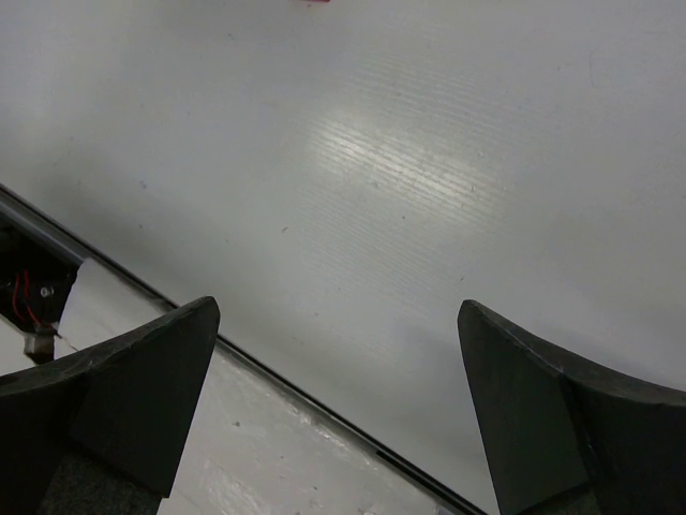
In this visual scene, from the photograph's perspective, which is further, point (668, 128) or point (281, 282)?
point (281, 282)

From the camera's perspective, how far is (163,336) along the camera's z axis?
4.27 inches

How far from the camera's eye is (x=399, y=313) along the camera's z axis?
0.30m

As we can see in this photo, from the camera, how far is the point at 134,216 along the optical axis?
1.331 ft

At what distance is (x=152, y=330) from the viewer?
10.7 centimetres

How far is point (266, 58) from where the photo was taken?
347 millimetres

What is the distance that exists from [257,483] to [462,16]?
391 mm

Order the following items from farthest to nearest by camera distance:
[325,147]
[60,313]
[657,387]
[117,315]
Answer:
[60,313] → [117,315] → [325,147] → [657,387]

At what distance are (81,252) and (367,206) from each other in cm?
31.7

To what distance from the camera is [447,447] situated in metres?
0.29

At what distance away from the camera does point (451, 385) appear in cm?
29.0

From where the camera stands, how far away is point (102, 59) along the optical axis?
1.385ft

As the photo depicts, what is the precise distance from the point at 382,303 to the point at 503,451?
0.21 meters

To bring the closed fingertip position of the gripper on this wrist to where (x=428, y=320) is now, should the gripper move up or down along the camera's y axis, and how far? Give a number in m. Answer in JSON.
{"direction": "down", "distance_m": 0.027}

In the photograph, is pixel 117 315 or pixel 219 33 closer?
pixel 219 33

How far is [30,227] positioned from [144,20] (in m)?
0.25

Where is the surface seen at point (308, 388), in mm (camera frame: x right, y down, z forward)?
(-35, 107, 334)

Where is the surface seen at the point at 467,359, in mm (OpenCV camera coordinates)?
(38, 35, 137)

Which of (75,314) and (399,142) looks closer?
(399,142)

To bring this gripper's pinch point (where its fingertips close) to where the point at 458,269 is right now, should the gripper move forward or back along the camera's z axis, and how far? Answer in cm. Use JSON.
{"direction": "forward", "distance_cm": 13.9}

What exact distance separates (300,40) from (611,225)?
264mm

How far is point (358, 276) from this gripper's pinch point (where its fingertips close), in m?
0.17

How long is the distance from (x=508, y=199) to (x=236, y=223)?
21.8 centimetres

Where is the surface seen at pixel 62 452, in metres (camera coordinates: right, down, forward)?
(-0.050, 0.034, 0.072)

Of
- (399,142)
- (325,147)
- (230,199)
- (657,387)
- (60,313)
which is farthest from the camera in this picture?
(60,313)

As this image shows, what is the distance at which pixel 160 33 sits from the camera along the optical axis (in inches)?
15.43

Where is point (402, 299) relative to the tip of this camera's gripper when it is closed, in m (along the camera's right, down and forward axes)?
(0.042, 0.014, 0.154)
